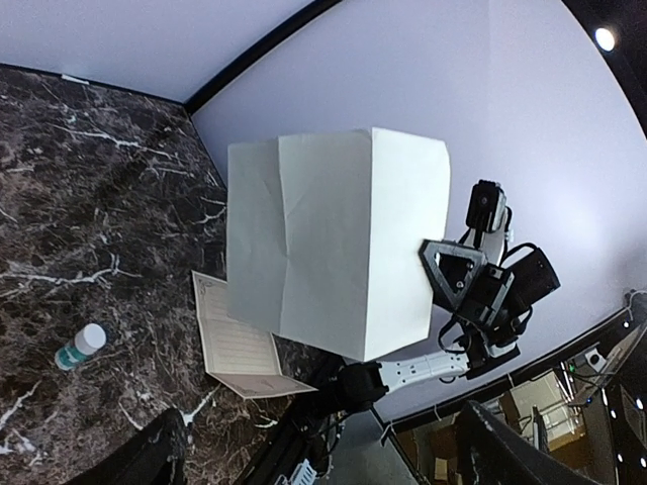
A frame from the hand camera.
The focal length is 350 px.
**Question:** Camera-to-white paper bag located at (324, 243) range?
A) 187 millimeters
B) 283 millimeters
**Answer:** B)

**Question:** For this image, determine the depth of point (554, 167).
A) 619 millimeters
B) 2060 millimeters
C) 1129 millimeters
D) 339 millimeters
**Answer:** A)

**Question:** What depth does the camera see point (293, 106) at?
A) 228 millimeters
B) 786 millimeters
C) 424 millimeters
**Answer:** B)

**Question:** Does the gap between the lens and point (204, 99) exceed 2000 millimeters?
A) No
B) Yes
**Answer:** A)

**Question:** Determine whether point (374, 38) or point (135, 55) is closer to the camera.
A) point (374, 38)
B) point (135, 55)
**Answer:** B)

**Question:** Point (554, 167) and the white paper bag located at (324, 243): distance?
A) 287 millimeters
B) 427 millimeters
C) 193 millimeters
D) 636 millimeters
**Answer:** D)

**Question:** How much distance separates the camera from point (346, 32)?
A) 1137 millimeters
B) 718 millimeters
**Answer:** B)

